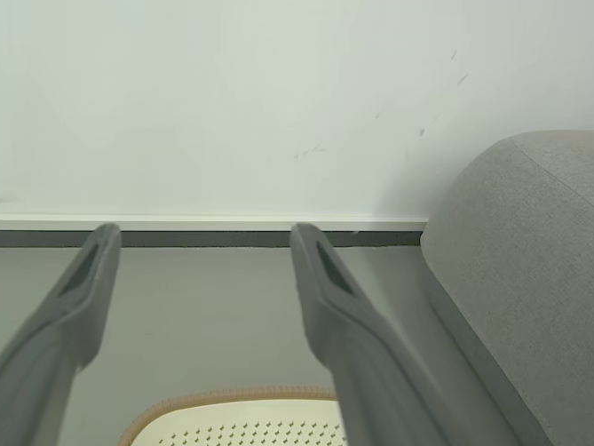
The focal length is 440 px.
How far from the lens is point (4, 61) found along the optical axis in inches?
18.95

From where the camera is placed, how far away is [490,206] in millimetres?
628

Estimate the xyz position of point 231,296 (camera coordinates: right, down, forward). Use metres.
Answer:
(-0.108, 0.121, 0.710)

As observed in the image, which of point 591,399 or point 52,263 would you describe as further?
point 52,263

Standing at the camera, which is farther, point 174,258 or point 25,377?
point 174,258

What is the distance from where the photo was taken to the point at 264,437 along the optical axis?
46.8 centimetres

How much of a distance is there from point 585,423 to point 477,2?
54.3 cm

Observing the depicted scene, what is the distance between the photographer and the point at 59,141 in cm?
56.7

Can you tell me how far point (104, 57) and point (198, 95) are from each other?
0.139 m

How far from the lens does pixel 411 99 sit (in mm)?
718

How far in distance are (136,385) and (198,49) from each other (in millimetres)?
459

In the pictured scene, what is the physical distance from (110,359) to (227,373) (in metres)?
0.166

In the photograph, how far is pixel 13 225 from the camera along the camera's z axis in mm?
605

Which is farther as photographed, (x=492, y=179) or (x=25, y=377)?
(x=492, y=179)

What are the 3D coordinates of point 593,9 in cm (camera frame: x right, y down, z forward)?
(44.0, -32.1, 72.3)

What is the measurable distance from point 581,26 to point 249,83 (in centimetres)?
52.0

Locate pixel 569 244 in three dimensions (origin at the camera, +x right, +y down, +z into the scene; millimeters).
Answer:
(297, 24, 537)

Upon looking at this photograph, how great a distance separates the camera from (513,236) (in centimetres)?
59.2

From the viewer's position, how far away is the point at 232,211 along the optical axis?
741 mm

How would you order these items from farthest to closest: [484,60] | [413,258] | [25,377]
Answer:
[413,258], [484,60], [25,377]

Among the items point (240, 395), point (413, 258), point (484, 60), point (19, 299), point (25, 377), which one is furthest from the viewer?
point (413, 258)

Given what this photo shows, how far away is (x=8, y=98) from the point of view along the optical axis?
508mm

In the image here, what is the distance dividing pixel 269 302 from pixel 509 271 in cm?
33.8
